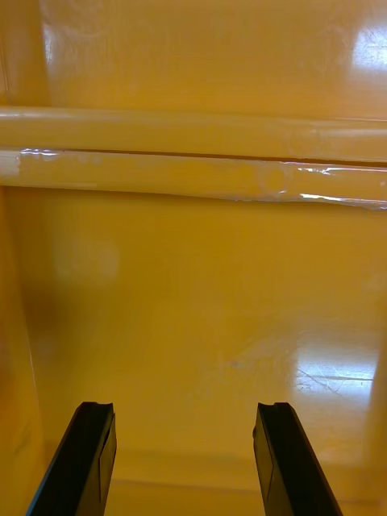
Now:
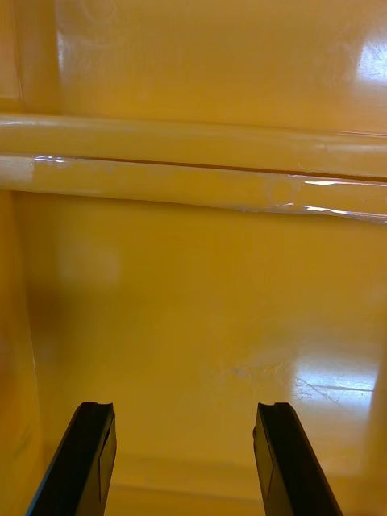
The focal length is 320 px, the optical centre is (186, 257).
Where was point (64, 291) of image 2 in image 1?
[58, 288]
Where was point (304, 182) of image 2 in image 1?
[297, 169]
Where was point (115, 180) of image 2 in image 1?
[104, 172]
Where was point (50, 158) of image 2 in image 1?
[36, 151]
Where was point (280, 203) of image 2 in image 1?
[272, 191]
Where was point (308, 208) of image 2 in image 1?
[301, 195]
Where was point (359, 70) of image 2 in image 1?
[352, 54]
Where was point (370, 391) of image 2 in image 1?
[370, 380]
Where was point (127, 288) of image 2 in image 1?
[123, 283]
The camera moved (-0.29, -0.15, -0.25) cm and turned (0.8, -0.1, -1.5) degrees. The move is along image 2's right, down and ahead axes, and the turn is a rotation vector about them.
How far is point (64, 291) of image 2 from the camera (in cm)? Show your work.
Same point in image 1: (58, 288)
Lens distortion: small
Corrected for the turn = (58, 288) rotated by (-0.8, 0.1, 1.5) degrees = (58, 289)
Shift in x = 58 - 64 = -6 px, too small to triangulate
Depth by eye ~ 22.3 cm
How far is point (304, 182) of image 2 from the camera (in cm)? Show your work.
Same point in image 1: (297, 169)
Lens distortion: small
Corrected for the turn = (297, 169) rotated by (-0.8, 0.1, 1.5) degrees = (299, 177)
Shift in x = 299 - 304 = -5 px, too small to triangulate
Depth by eye ~ 12.8 cm
